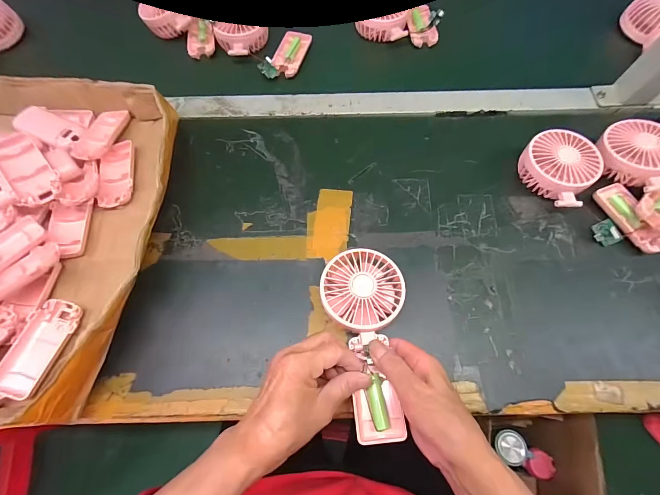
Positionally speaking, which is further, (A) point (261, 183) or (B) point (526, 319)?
(A) point (261, 183)

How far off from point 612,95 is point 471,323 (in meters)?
0.41

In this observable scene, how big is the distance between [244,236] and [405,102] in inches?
12.19

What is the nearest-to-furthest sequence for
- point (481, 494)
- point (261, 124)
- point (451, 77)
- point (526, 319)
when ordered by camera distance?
point (481, 494)
point (526, 319)
point (261, 124)
point (451, 77)

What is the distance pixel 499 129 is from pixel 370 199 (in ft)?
0.74

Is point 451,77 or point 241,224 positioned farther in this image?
point 451,77

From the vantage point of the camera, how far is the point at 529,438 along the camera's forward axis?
2.624ft

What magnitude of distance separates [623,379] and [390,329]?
244 millimetres

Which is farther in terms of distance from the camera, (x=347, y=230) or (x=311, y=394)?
(x=347, y=230)

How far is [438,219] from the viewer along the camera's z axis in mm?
409

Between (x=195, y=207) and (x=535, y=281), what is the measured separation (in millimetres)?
431

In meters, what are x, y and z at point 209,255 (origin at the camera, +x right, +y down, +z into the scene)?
(-0.148, 0.010, 0.388)

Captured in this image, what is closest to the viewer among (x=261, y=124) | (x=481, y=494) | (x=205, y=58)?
(x=481, y=494)

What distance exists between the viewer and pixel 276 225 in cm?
40.7

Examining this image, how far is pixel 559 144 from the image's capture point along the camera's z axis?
0.40 m

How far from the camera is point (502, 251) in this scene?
388mm

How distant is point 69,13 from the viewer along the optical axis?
24.82 inches

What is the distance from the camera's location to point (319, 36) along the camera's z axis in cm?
52.9

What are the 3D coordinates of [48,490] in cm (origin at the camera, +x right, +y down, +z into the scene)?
(-71.7, 62.0, 80.5)

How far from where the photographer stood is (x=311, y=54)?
51.9 centimetres

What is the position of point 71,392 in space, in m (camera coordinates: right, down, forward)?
(-0.233, 0.131, 0.284)

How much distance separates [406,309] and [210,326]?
0.22 meters

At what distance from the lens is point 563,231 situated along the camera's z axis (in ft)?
1.30
